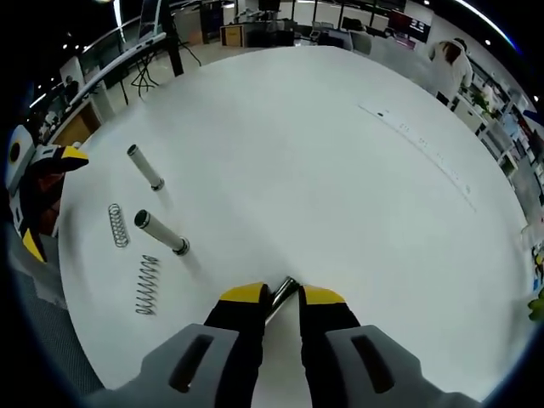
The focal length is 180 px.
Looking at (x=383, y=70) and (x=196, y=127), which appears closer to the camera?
(x=196, y=127)

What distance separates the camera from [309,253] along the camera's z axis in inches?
5.40

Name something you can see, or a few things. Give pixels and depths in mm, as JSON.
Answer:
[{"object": "pin", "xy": [284, 292], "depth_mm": 119}]

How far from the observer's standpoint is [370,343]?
0.045m

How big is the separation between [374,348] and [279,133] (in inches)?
8.59

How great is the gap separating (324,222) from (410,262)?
3.84 inches

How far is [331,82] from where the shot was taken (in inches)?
12.04

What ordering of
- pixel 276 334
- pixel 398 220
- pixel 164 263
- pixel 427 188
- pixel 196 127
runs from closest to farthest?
1. pixel 276 334
2. pixel 164 263
3. pixel 398 220
4. pixel 427 188
5. pixel 196 127

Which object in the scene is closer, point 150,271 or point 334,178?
point 150,271

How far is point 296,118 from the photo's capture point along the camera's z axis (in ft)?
0.732

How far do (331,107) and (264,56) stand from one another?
0.364 metres

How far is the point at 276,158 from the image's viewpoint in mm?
185

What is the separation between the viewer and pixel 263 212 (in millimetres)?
154

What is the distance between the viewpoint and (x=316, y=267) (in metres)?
0.132

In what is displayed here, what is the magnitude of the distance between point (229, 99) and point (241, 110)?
0.049 m

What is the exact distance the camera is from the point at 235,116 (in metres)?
0.224

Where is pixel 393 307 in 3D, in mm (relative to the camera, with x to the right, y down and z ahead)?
(98, 85, 113)

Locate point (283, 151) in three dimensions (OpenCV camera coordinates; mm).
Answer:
(6, -61, 190)
